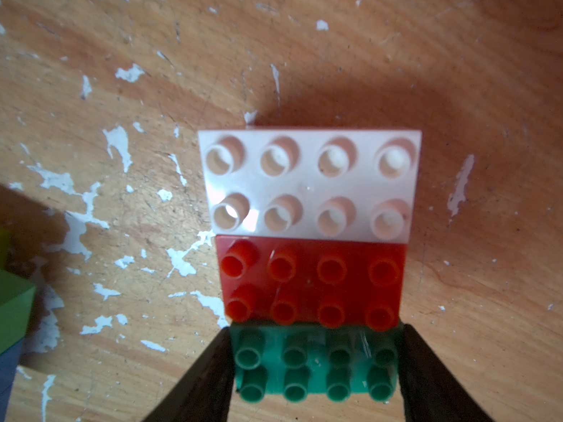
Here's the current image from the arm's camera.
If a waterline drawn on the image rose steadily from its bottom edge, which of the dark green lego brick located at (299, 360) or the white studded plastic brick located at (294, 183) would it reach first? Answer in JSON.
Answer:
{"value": "the dark green lego brick"}
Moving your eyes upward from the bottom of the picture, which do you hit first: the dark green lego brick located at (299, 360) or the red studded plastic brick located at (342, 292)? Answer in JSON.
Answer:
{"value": "the dark green lego brick"}
